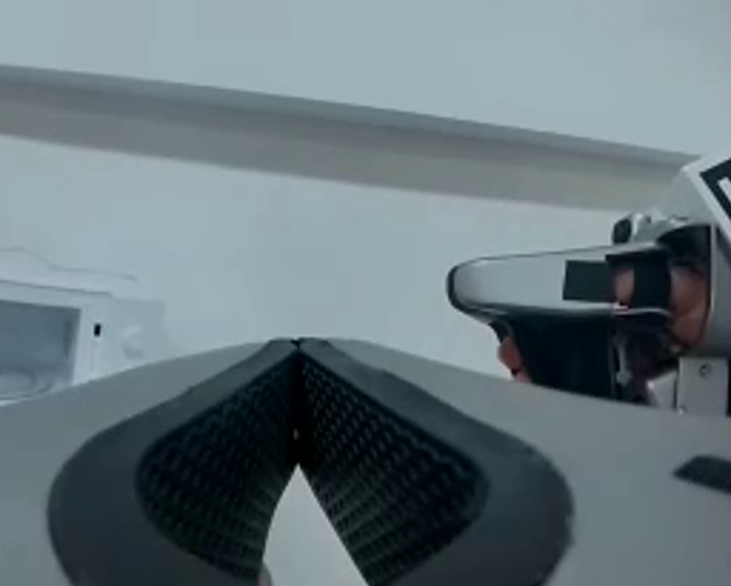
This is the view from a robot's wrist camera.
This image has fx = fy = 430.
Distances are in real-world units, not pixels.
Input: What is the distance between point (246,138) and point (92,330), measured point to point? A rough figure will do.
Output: That's roughly 60 cm.
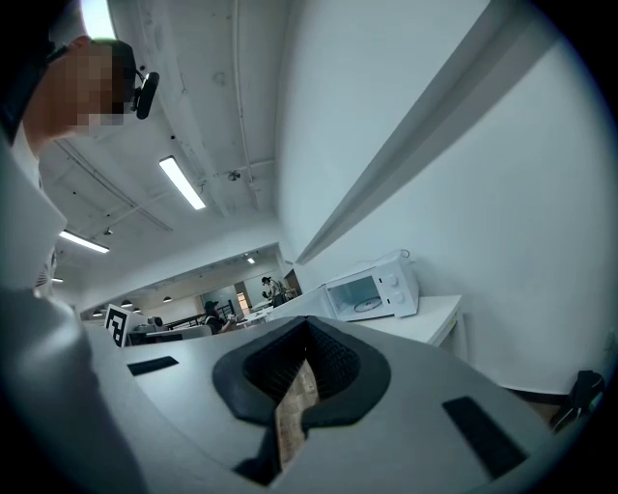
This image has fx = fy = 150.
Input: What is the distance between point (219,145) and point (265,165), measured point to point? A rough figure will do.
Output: That's roughly 83 cm.
